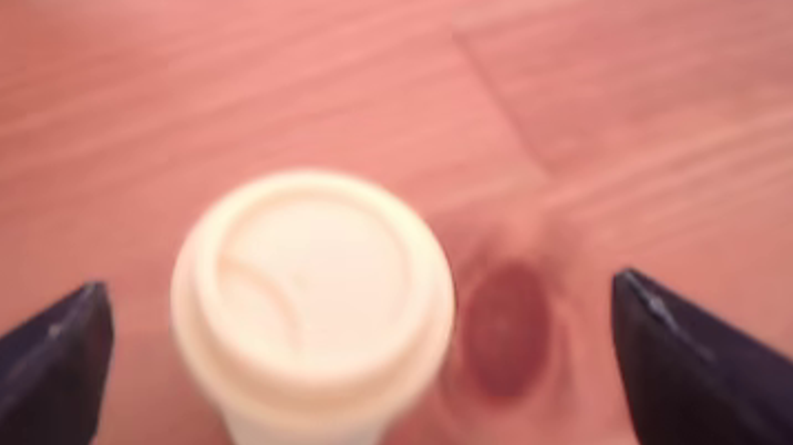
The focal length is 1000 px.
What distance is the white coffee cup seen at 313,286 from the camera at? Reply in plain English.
It's roughly 13.0cm from the lens.
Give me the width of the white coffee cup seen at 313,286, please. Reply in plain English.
Looks like 3.6cm.
